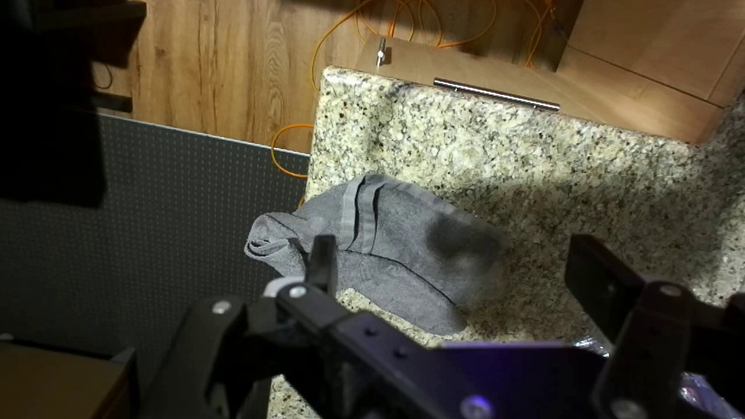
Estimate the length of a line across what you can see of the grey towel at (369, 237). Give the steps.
Actual size ≈ 37.1 cm
Edges: (296, 209), (502, 290)
Apparent size = √((502 − 296)² + (290 − 209)²) = 221 px
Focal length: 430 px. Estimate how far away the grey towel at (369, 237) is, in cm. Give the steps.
Depth = focal length × actual size ÷ apparent size = 430 × 37.1 ÷ 221 = 72.2 cm
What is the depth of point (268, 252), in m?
0.661
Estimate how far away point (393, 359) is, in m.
0.083
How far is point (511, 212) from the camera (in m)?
0.662
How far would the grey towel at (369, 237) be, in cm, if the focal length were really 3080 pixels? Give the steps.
Depth = focal length × actual size ÷ apparent size = 3080 × 37.1 ÷ 221 = 517.0 cm
